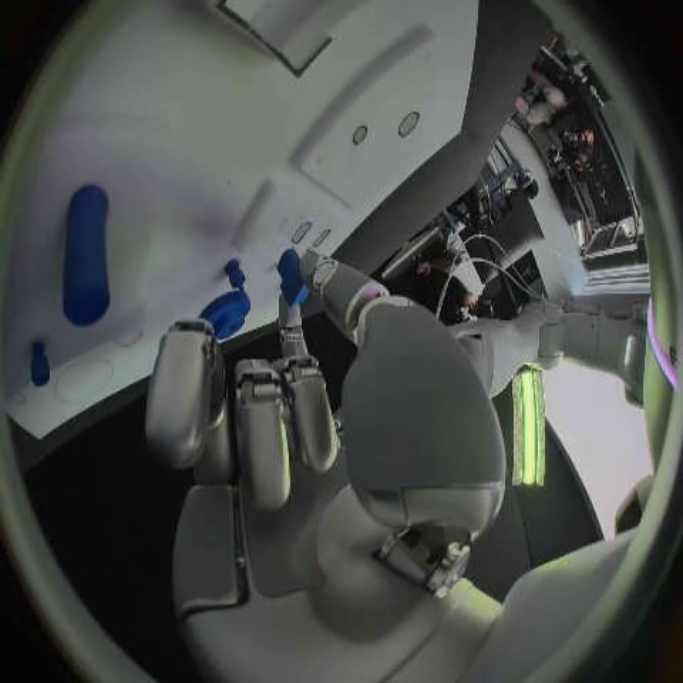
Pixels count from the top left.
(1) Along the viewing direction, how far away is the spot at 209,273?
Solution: 134 mm
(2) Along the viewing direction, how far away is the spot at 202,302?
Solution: 154 mm
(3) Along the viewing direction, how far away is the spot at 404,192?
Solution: 244 mm
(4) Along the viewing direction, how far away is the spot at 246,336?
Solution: 318 mm
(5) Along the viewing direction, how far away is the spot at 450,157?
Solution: 211 mm
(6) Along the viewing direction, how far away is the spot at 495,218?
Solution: 881 mm
